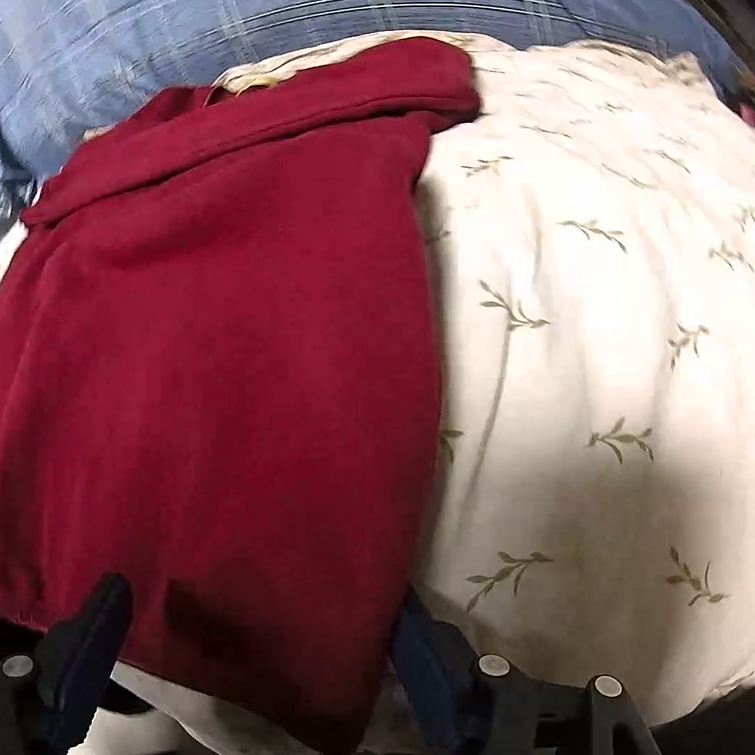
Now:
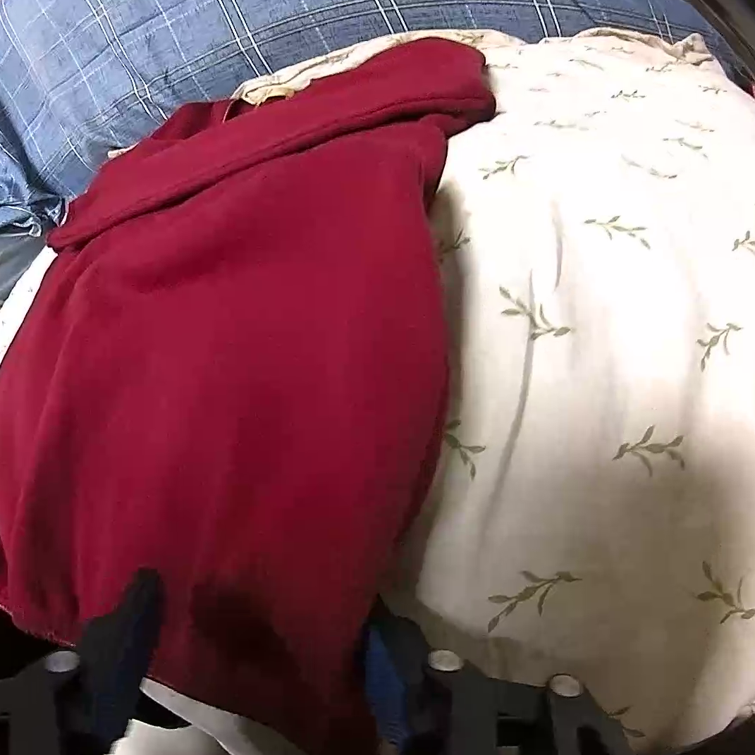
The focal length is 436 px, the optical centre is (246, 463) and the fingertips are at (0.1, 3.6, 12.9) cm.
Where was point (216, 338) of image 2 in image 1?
[190, 318]
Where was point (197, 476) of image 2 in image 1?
[170, 460]
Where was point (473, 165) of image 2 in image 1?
[456, 162]
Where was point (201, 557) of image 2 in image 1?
[174, 545]
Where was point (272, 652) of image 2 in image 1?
[250, 645]
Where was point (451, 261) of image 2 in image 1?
[430, 253]
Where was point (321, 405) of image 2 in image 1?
[299, 388]
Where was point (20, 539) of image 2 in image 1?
out of view
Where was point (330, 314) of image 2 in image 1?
[309, 298]
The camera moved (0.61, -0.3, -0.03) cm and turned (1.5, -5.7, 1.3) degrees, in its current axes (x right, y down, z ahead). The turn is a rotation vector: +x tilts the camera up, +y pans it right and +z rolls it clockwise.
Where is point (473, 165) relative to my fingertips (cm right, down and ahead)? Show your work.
Match in image 1: (456, 162)
Lens distortion: too large to triangulate
Depth ~ 12.8 cm
Right of the camera ~ 9.2 cm
Down from the camera ~ -12.1 cm
From the fingertips = (right, down, depth) - fingertips = (9.2, -12.1, 12.8) - (0.1, 3.6, 12.9) = (9.1, -15.7, -0.1) cm
Between the fingers? no
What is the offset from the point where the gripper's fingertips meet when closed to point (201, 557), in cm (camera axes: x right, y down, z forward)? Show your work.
Match in image 1: (174, 545)
Lens distortion: small
Corrected for the turn = (174, 545) rotated by (-1.5, 5.7, -1.3) degrees = (220, 557)
Disparity in x = 220 - 201 = 19 px
Pixels from centre = 220 - 246 = -26 px
Depth = (focal length * move right - pixels from centre * move ahead) / disparity = (436 * 0.61 - (-26) * (-0.03)) / 19 = (265.96 - 0.78) / 19 = 265.18 / 19 = 14.0 cm
Right of the camera = (x - centre x) * depth / focal length = (201 - 246) * 14.0 / 436 = -1.4 cm
Down from the camera = (y - centre y) * depth / focal length = (557 - 463) * 14.0 / 436 = 3.0 cm
From the fingertips = (right, down, depth) - fingertips = (-1.4, 3.0, 14.0) - (0.1, 3.6, 12.9) = (-1.5, -0.6, 1.1) cm
Between the fingers? maybe
